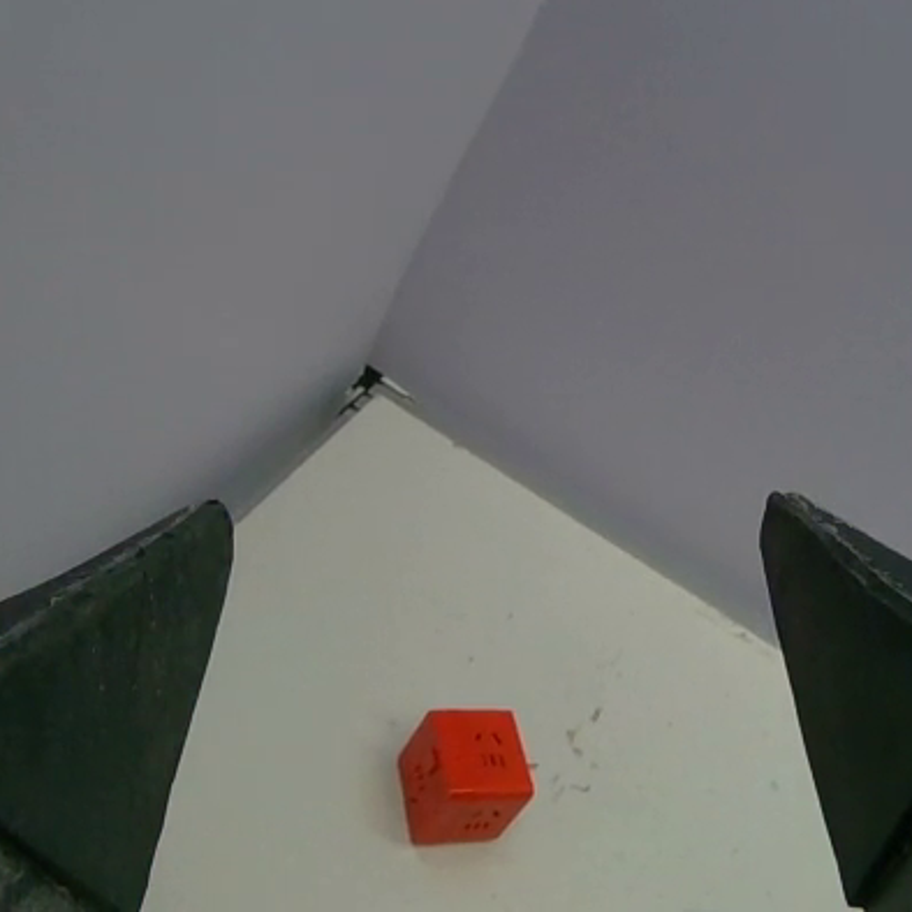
end effector advance needed to reach the orange plug = 9.3 cm.
lateral gap from the fingertips to the orange plug = 4.0 cm left.
